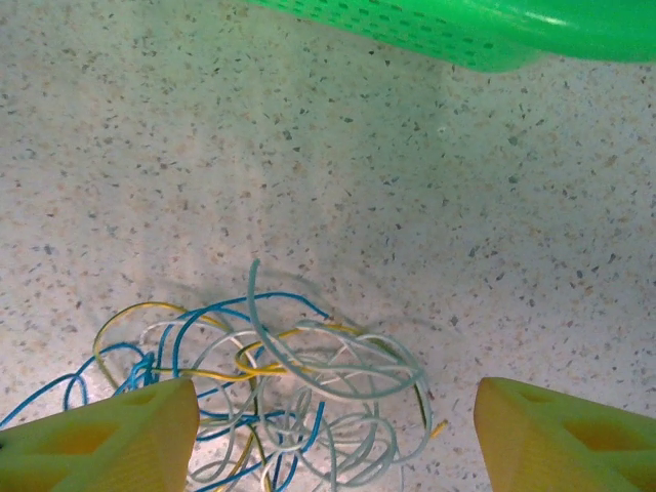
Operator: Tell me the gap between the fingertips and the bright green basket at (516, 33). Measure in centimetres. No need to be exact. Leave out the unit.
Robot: 9
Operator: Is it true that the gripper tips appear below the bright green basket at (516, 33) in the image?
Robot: yes
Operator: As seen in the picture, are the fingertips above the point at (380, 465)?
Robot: yes
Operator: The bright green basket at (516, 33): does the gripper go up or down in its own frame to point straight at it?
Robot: up
